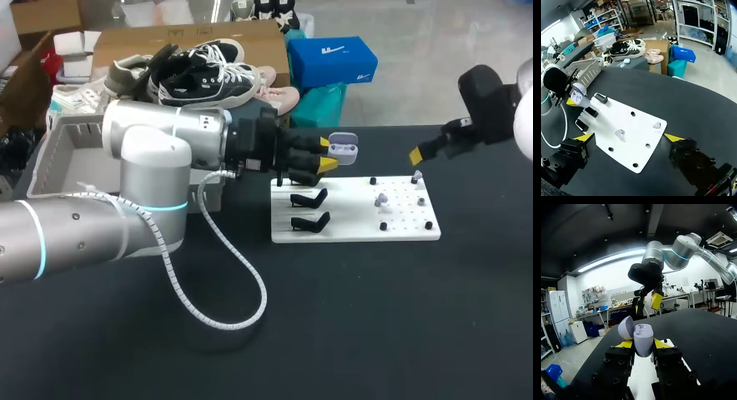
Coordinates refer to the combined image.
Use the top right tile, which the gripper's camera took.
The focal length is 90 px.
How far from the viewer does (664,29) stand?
2.97 metres

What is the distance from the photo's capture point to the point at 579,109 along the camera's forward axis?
329mm

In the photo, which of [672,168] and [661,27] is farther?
[661,27]

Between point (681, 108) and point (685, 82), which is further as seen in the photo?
point (685, 82)

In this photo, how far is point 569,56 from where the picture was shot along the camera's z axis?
1090 mm

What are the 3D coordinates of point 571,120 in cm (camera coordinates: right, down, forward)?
(-29.5, 9.6, 30.6)

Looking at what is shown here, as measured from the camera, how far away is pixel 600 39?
1.32m

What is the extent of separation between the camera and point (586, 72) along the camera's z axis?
1.205ft

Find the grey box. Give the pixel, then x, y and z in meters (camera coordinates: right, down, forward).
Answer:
(586, 70), at (-0.243, -0.138, 0.364)

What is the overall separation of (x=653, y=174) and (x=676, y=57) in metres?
1.25

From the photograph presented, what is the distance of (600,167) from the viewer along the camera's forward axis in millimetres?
189

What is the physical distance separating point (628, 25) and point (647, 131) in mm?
3917

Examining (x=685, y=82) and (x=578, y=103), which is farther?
(x=685, y=82)

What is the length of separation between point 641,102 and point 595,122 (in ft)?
0.56

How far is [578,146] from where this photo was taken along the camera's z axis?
0.05m

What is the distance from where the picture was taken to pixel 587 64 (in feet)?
1.54

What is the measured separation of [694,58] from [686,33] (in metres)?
1.93

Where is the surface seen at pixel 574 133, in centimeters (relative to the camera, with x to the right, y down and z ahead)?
(-24.7, 13.8, 26.5)
